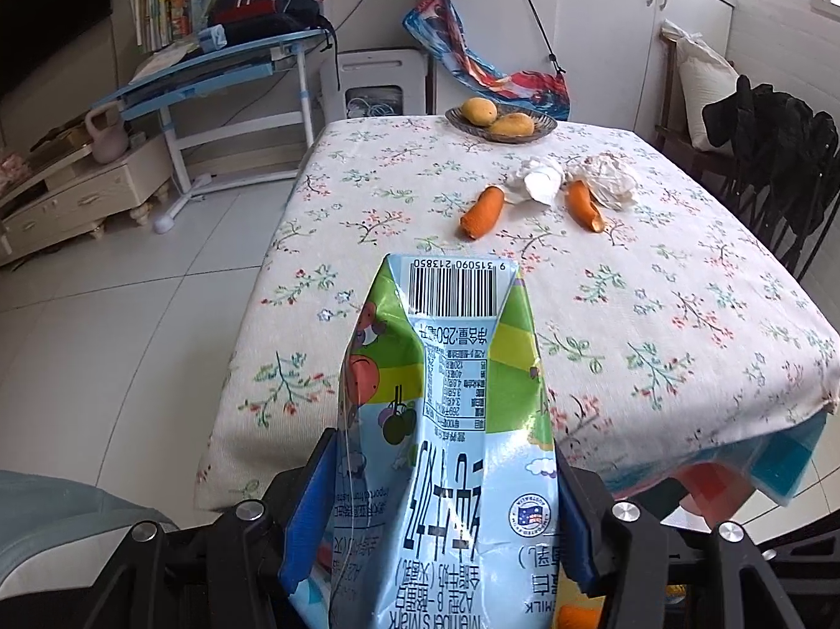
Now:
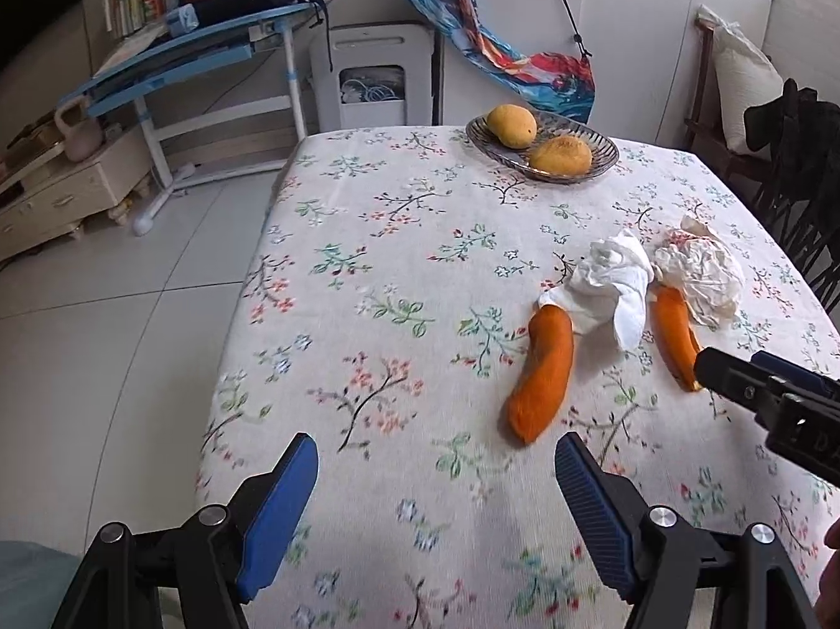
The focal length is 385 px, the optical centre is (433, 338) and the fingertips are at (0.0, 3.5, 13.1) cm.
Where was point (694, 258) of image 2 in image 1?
[594, 164]
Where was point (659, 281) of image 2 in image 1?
[570, 181]
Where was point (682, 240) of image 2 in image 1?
[589, 159]
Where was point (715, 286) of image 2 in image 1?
[612, 180]
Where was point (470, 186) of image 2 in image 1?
[447, 145]
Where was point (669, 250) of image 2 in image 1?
[578, 164]
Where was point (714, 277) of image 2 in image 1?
[610, 174]
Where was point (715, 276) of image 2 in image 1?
[611, 174]
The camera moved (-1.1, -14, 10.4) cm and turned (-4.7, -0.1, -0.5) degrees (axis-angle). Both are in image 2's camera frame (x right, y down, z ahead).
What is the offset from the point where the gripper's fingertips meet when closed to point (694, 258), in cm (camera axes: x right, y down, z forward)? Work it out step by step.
Same point in image 1: (594, 164)
Lens distortion: too large to triangulate
Depth by eye ≈ 20.4 cm
Right of the camera ≈ 16.9 cm
Down from the camera ≈ -5.2 cm
Offset = (right, down, depth) − fingertips = (16.9, -5.2, 20.4) − (0.0, 3.5, 13.1) = (16.9, -8.7, 7.3) cm
Would the fingertips close on that exact spot? no
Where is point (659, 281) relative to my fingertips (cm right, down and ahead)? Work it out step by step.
Same point in image 1: (570, 181)
Lens distortion: too large to triangulate
Depth by eye ≈ 22.3 cm
Right of the camera ≈ 15.1 cm
Down from the camera ≈ -3.8 cm
Offset = (right, down, depth) − fingertips = (15.1, -3.8, 22.3) − (0.0, 3.5, 13.1) = (15.1, -7.3, 9.2) cm
Would the fingertips close on that exact spot? no
